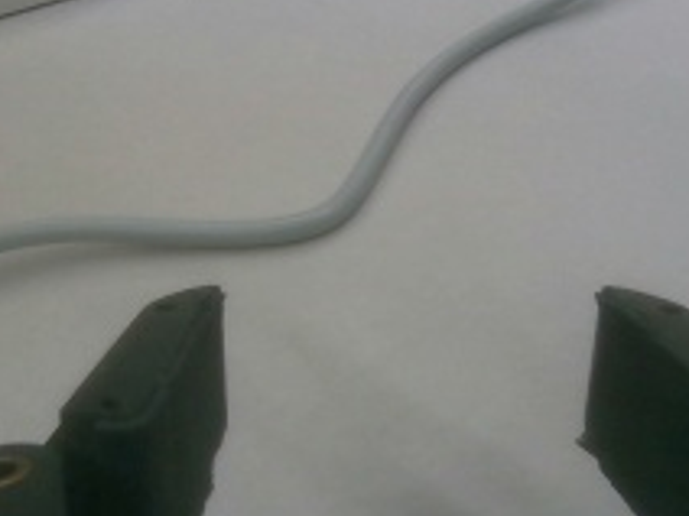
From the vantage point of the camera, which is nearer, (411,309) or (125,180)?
(411,309)

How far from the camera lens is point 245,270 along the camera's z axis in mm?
185

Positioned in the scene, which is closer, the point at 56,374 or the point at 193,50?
the point at 56,374

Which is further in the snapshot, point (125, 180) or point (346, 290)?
point (125, 180)

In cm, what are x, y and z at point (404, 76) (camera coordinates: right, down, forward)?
(2.0, -6.1, 24.2)

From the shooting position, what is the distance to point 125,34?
0.915ft

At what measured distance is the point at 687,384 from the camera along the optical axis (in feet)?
0.25

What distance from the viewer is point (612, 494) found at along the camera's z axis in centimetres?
13.6

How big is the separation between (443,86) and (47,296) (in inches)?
5.47

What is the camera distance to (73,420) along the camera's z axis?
0.07m

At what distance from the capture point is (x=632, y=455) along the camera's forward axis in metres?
0.09

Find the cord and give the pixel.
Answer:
(375, 157)

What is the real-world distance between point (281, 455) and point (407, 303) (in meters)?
0.05

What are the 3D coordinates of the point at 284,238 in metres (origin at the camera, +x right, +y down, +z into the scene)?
(-0.016, -0.005, 0.190)

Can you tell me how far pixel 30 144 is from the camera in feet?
0.77

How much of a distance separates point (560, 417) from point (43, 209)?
0.16 meters

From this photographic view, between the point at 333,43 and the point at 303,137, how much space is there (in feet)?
0.18

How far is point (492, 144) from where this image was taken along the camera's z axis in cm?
21.3
